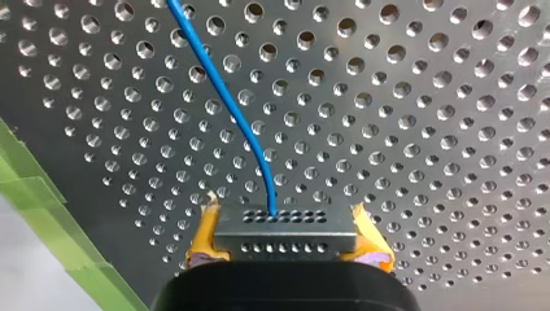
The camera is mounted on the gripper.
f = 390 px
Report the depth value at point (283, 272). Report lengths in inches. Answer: around 3.2 in
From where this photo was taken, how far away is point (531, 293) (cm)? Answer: around 30.0 cm
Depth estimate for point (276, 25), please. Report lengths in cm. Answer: around 19.0 cm
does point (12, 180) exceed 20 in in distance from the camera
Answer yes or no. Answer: no
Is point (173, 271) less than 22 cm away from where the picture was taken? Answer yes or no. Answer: no
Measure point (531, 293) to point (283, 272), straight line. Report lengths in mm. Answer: around 302 mm
